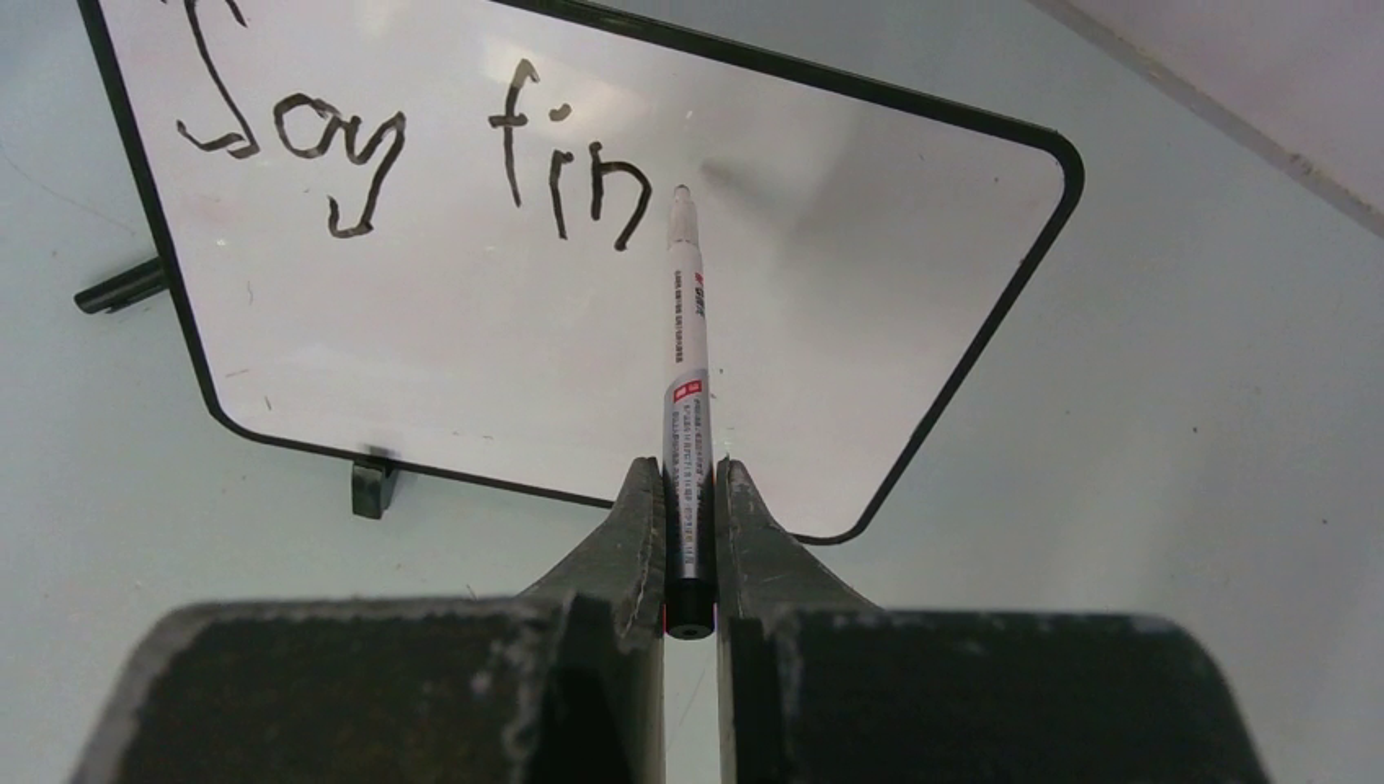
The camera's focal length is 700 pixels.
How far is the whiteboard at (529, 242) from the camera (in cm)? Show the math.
True span ≈ 30.0 cm
Endpoints: (135, 170), (992, 328)
Span in pixels = √((992 - 135)² + (328 - 170)²) = 871 px
Depth = focal length × true span / span in pixels = 700 × 30.0 / 871 = 24.1 cm
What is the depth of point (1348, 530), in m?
0.409
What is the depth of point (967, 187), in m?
0.220
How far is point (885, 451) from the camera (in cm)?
30.0
